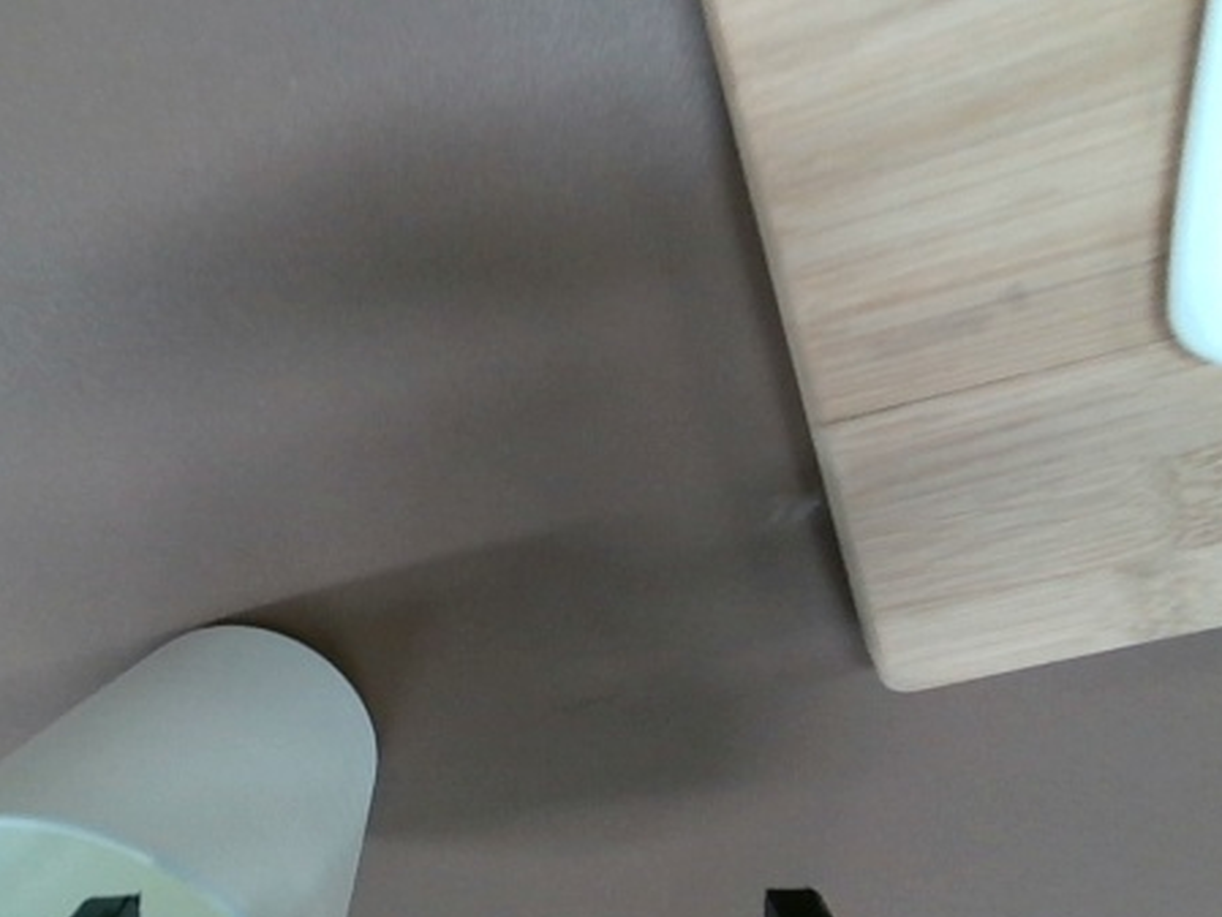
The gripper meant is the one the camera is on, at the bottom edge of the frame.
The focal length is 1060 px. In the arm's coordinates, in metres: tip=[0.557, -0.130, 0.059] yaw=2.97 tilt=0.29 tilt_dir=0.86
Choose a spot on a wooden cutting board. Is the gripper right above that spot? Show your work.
Wooden cutting board: pixel (956, 50)
Spot straight below the gripper: (512, 703)
Offset right in the picture ≈ 0.071 m
Offset up in the picture ≈ 0.124 m
Picture right, in the arm's axes = (cos(yaw), sin(yaw)) = (cos(2.97), sin(2.97)) = (-0.985, 0.171)
Picture up, in the arm's axes = (-sin(yaw), cos(yaw)) = (-0.171, -0.985)
Move = offset right × picture right + offset up × picture up = 0.071 × (-0.985, 0.171) + 0.124 × (-0.171, -0.985) = (-0.091, -0.110) m
Goal = tip + move = (0.557, -0.130) + (-0.091, -0.110) = (0.466, -0.240) m
Distance to move = √((-0.091)² + (-0.110)²) = 0.143 m
Lined up (within 0.02 m)? 0.143 ≥ 0.02, so no
